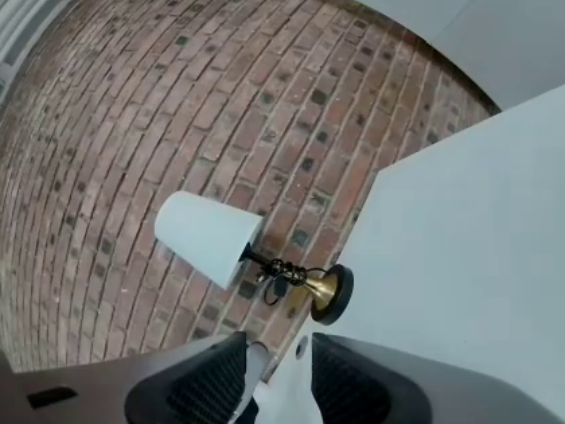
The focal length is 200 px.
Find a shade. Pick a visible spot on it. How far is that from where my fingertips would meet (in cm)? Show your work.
Where the fingertips would meet: at (263, 328), depth ≈ 10.7 cm
Shade: at (209, 233), depth ≈ 33.5 cm
Forward = object depth - fingertip depth = 33.5 - 10.7 = 22.8 cm
Right of the fingertips ≈ -10.6 cm
Down from the fingertips ≈ -5.1 cm
Total distance = sqrt(forward^2 + right^2 + down^2) = sqrt(22.8^2 + (-10.6)^2 + (-5.1)^2) = 25.7 cm
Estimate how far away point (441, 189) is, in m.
0.242
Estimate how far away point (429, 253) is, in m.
0.223
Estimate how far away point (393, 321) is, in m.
0.231
